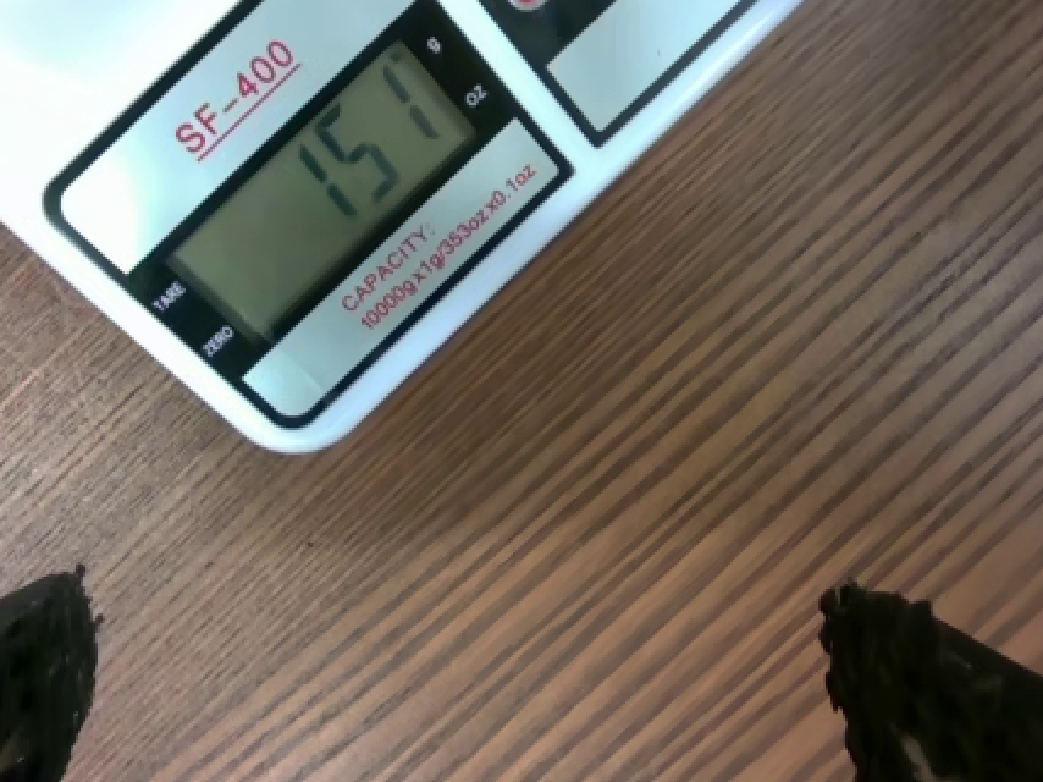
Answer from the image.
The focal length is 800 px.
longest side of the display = 51 mm
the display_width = 19 mm
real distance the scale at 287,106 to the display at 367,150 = 14 mm
